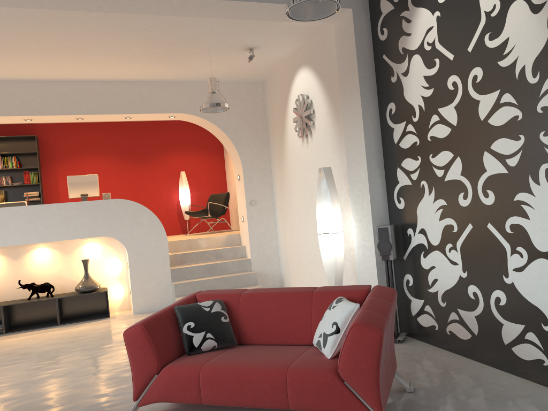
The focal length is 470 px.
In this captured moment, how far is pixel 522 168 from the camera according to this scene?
325 centimetres

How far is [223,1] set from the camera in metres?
4.33

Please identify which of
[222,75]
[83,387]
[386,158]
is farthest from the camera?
[222,75]

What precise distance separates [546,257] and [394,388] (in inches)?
54.6

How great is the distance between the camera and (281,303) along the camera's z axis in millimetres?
3599

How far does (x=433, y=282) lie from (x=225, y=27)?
11.8ft

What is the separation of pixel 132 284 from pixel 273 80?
3.82 meters

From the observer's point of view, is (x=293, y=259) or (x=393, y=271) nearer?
(x=393, y=271)

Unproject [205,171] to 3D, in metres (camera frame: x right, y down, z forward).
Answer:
(-1.52, -0.76, 10.58)

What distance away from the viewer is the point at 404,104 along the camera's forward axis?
14.5ft

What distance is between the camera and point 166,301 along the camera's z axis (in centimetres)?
725

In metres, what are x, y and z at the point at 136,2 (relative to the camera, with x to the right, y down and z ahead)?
(-1.22, -1.79, 4.18)

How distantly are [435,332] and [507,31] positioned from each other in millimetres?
2553

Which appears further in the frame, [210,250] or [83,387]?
[210,250]

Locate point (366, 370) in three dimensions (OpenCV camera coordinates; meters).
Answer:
(0.53, 0.94, 2.70)

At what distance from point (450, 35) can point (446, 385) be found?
268 centimetres

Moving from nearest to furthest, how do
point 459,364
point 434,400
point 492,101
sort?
point 434,400 → point 492,101 → point 459,364

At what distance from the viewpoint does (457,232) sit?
12.8 feet

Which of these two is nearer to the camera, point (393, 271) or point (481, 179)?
point (481, 179)

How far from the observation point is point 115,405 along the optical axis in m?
3.60

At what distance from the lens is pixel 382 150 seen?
4.81 m

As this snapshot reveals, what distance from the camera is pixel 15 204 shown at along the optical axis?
7.05 metres

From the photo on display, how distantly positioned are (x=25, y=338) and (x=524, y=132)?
6.14 metres
